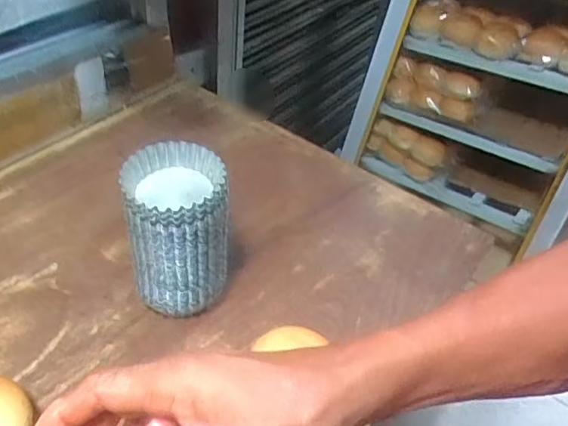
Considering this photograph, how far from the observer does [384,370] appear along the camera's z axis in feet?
0.902

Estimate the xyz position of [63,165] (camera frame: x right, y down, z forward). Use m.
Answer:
(-0.311, -0.068, 0.786)

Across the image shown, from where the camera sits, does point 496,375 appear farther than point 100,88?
No

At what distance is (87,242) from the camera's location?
0.697 meters

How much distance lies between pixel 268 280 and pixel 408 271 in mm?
182

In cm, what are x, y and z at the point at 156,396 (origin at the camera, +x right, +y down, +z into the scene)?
(-6.1, 8.7, 26.5)

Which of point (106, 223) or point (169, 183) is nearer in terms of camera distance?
point (169, 183)

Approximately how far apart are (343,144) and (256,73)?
744 millimetres

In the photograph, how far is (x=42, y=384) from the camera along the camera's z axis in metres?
0.556

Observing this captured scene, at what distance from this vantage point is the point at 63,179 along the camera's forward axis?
767mm

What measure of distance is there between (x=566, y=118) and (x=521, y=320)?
3.709ft

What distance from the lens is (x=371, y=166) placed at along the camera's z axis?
147.8 cm

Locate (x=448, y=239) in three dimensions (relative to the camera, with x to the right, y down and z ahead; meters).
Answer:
(0.225, 0.037, 0.763)

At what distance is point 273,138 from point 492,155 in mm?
650

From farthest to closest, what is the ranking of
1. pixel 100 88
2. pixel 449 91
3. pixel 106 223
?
pixel 449 91 > pixel 100 88 > pixel 106 223

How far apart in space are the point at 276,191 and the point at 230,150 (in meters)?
0.111

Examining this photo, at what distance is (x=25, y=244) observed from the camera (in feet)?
2.251

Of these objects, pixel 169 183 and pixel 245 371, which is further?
pixel 169 183

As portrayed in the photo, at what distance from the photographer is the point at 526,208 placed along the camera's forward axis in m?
1.343

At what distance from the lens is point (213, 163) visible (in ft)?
1.856

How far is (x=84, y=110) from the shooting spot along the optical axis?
0.840m

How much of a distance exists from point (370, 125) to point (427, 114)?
0.552 ft

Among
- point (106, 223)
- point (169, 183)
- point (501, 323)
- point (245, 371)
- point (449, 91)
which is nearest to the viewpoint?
point (245, 371)
